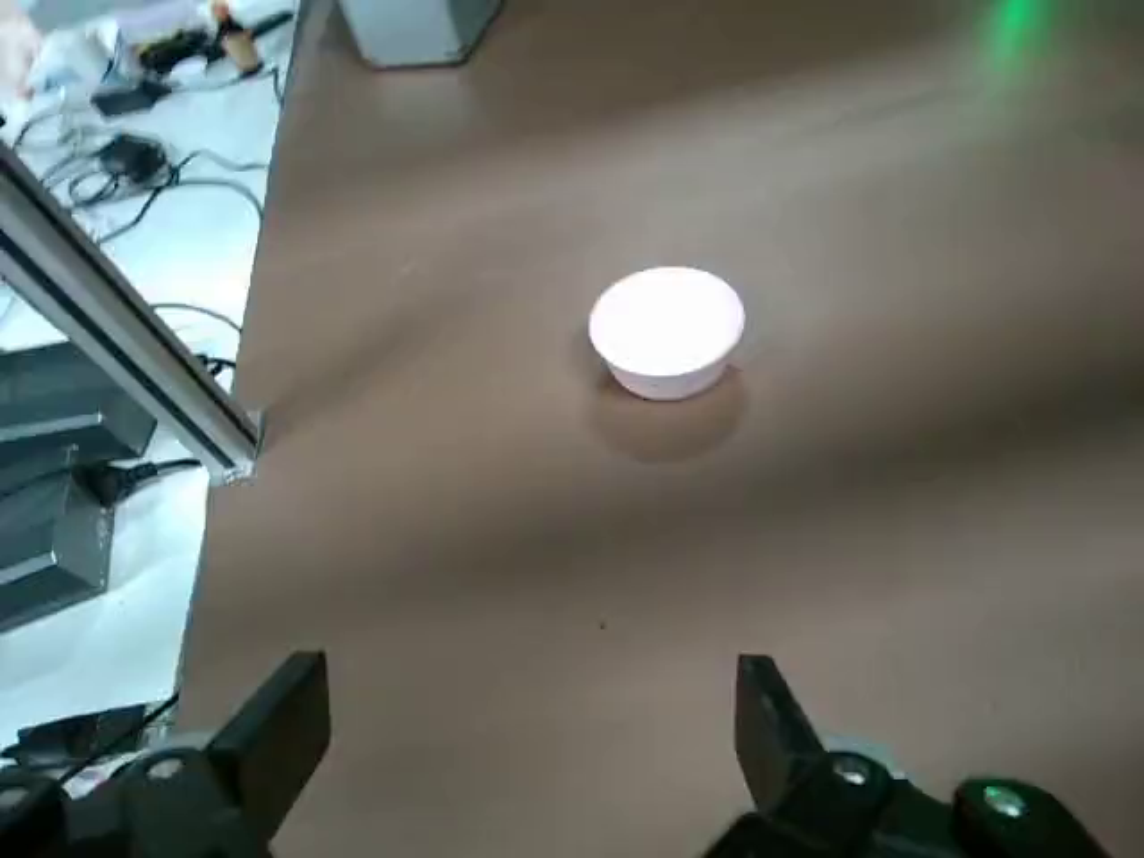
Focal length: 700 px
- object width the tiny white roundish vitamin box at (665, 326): 11.8 centimeters
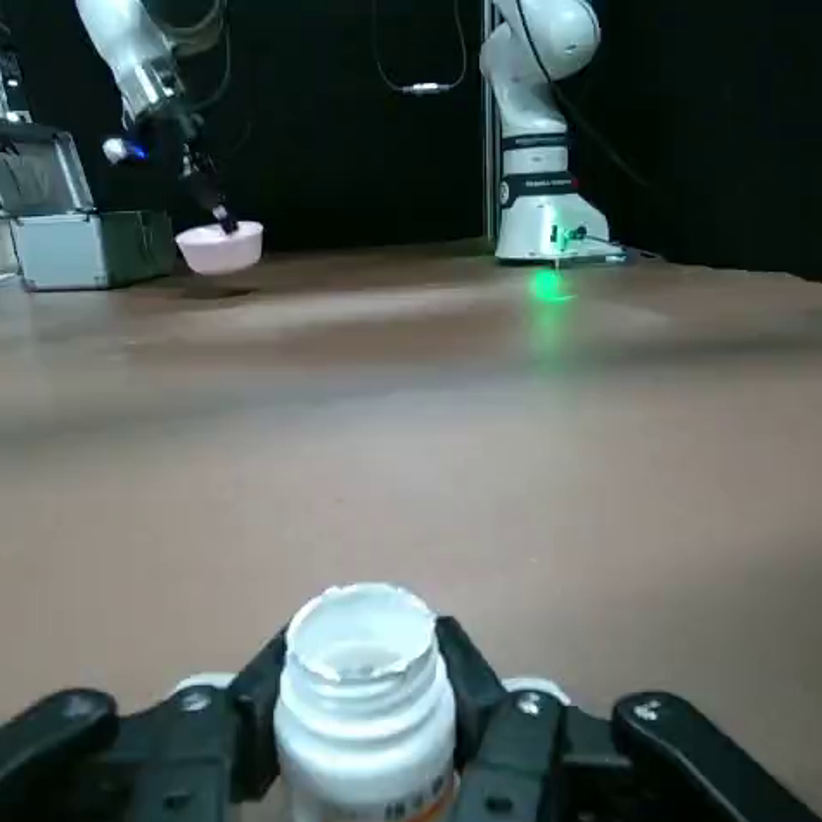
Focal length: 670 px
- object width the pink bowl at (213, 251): 6.0 centimeters
